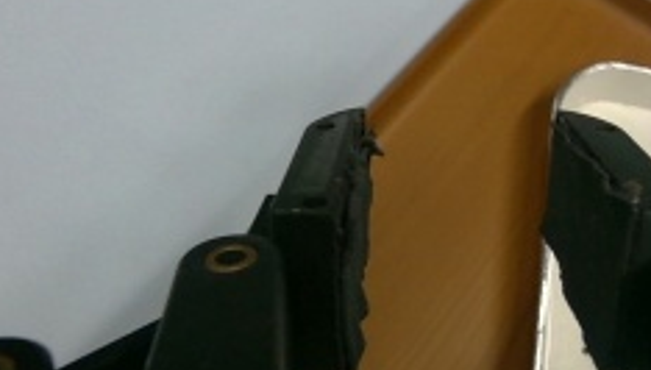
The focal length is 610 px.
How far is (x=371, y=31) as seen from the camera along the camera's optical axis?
0.257m

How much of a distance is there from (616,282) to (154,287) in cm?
17.3

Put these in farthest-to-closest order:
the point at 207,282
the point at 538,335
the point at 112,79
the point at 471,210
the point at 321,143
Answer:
1. the point at 112,79
2. the point at 471,210
3. the point at 538,335
4. the point at 321,143
5. the point at 207,282

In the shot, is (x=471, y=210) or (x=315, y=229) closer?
(x=315, y=229)

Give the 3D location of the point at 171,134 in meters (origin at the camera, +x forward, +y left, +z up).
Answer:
(0.239, 0.058, 0.019)

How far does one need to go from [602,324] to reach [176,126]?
19.2 centimetres

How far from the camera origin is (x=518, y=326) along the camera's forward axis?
20.6cm

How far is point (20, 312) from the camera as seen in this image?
216 millimetres

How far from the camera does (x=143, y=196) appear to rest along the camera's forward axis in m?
0.230

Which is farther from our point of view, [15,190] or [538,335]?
[15,190]

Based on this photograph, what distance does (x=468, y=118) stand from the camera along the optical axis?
0.777 feet

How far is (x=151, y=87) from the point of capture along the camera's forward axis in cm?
24.8

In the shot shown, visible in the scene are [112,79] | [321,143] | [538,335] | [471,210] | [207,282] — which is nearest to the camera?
[207,282]

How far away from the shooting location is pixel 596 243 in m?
0.080

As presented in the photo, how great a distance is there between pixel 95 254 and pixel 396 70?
0.434ft

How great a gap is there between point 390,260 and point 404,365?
36mm

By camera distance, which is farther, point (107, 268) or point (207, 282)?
point (107, 268)

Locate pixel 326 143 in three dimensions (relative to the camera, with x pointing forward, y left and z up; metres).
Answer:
(0.094, 0.000, 0.006)

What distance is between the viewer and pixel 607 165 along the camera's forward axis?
7.9cm

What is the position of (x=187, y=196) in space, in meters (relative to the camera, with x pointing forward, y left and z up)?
(0.230, 0.049, -0.004)

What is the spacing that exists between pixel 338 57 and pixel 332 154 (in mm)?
169

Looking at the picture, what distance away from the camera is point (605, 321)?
78mm
